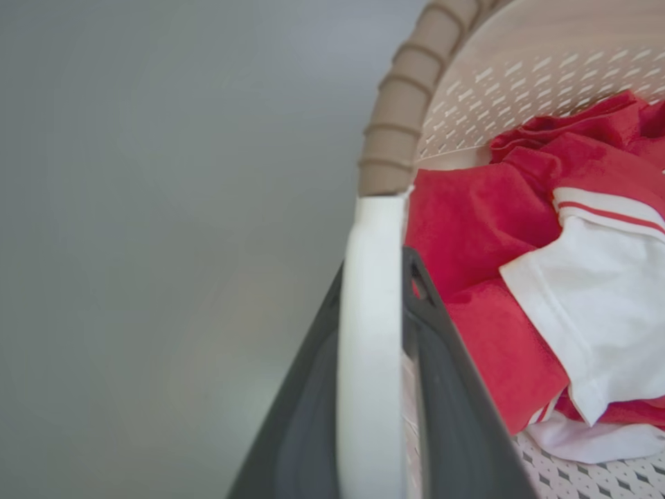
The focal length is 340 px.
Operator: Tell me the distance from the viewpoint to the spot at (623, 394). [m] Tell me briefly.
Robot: The distance between the lens and the spot at (623, 394) is 0.152 meters.
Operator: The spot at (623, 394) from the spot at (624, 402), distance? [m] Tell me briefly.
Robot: The spot at (623, 394) and the spot at (624, 402) sit about 0.008 meters from each other.
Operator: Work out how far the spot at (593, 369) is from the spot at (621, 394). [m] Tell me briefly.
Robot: The straight-line distance between the spot at (593, 369) and the spot at (621, 394) is 0.026 meters.
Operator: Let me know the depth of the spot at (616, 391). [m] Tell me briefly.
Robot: The distance from the camera to the spot at (616, 391) is 0.151 meters.
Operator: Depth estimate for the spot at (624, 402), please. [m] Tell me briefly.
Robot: The spot at (624, 402) appears at a camera distance of 0.156 meters.
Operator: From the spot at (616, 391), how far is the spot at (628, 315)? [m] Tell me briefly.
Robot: The spot at (616, 391) and the spot at (628, 315) sit about 0.040 meters from each other.
